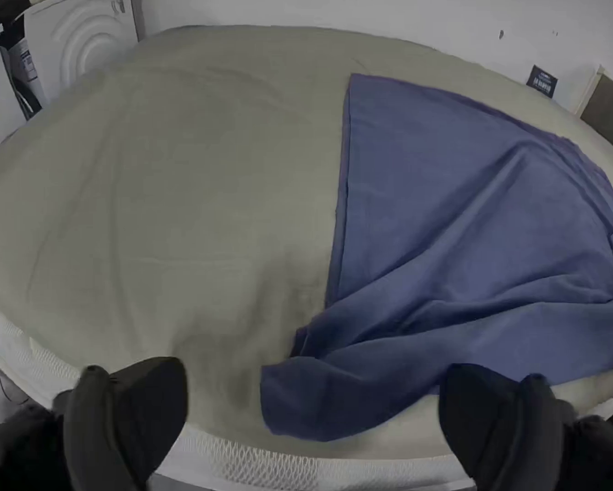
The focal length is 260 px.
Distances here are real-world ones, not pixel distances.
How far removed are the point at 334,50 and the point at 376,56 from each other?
0.101 metres

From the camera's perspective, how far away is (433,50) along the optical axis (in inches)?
28.96

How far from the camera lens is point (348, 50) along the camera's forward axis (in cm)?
50.0

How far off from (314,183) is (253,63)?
35.4cm

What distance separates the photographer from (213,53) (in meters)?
0.452

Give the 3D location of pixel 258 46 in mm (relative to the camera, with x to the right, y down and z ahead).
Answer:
(-115, -462, 485)

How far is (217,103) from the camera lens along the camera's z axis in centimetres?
29.4

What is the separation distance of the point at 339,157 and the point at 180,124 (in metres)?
0.195

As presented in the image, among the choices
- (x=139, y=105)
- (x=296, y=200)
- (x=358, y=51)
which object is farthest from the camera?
(x=358, y=51)

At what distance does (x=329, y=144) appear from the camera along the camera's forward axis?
248 millimetres

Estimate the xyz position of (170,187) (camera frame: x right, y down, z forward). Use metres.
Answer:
(-0.121, -0.052, 0.208)

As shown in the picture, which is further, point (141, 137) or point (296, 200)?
point (141, 137)

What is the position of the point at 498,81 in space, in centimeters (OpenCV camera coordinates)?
(64.6, -56.1, 60.7)

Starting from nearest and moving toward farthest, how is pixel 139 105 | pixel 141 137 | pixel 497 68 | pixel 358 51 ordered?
1. pixel 141 137
2. pixel 139 105
3. pixel 358 51
4. pixel 497 68

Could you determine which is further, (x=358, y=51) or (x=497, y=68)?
(x=497, y=68)

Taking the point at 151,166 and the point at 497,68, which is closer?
the point at 151,166

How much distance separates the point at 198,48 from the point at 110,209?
54.8cm

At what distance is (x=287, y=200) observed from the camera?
202mm

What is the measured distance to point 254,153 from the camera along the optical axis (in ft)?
0.769

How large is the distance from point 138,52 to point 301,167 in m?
0.793

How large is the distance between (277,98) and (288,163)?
0.142 meters

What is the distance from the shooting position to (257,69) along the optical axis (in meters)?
0.372

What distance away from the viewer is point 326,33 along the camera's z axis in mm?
666
